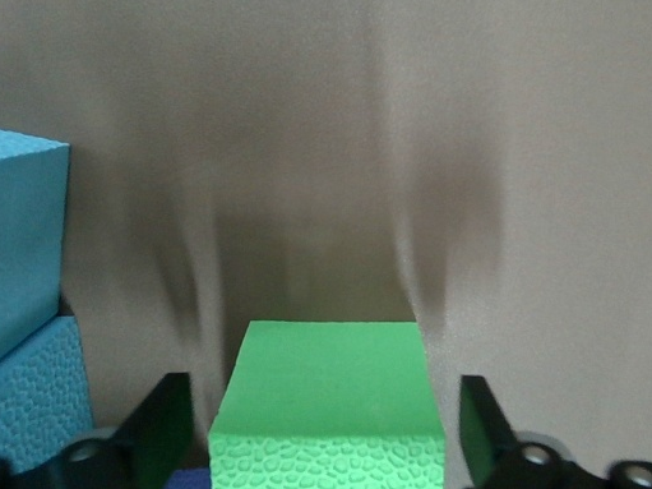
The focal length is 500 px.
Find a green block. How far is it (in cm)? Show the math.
Position in the image: (328, 432)
Edge pixels: (214, 421), (439, 421)
Apparent span = 439 − 214 = 225 px
True span ≈ 5.6 cm
Distance from the camera = focal length × true span / apparent span = 500 × 5.6 / 225 = 12.4 cm
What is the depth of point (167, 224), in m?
0.165
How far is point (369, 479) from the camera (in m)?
0.121
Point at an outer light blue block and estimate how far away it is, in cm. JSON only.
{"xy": [4, 176], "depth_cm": 13.0}
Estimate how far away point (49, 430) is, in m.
0.157
